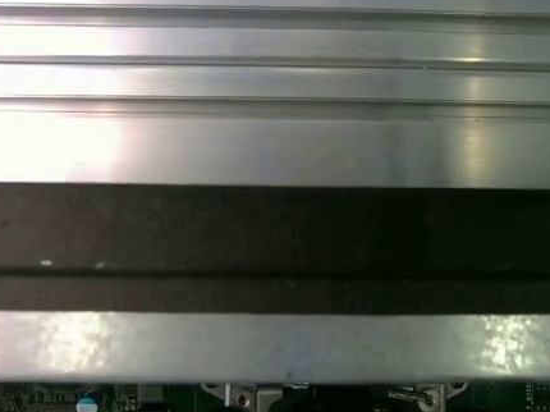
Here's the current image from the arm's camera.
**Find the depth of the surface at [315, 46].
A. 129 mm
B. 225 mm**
B

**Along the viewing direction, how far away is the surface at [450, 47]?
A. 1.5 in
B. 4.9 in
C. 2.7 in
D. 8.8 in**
D

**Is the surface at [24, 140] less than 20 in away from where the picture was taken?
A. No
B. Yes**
B

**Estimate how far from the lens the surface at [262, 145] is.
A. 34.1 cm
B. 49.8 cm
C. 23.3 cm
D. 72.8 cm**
C

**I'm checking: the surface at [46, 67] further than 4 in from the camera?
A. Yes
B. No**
A

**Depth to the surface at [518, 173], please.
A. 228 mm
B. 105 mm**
A

